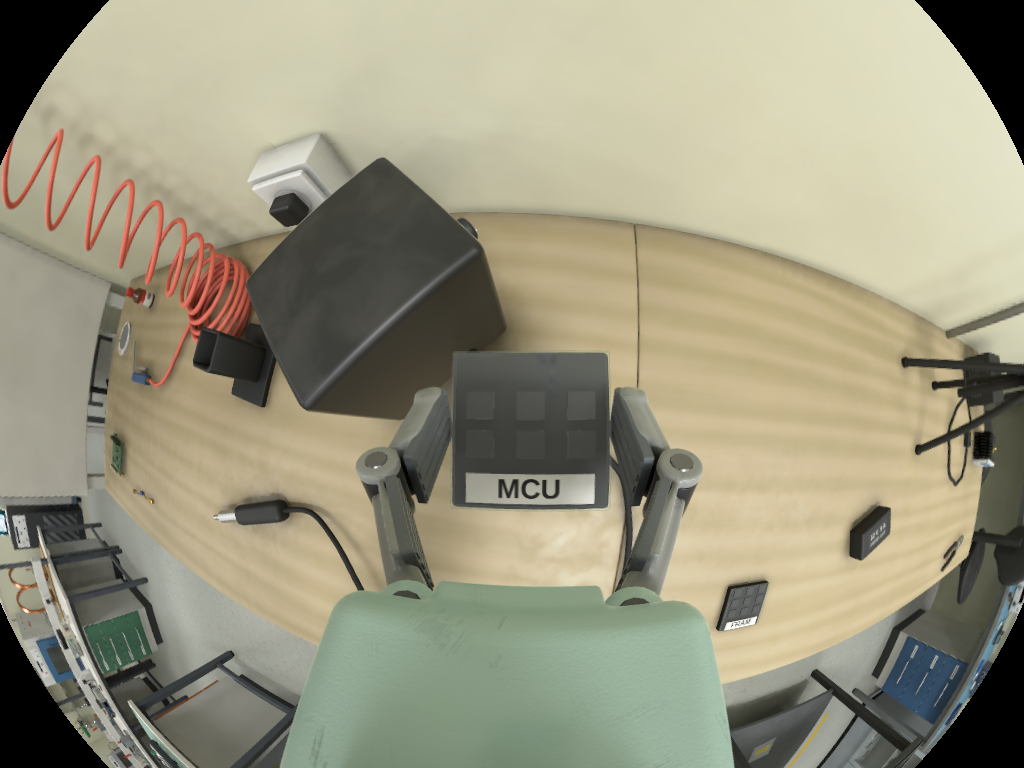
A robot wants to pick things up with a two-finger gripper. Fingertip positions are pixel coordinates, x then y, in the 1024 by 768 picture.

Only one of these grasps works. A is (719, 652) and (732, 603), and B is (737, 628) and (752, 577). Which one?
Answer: B

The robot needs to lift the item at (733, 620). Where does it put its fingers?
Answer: [[717, 634], [737, 578]]

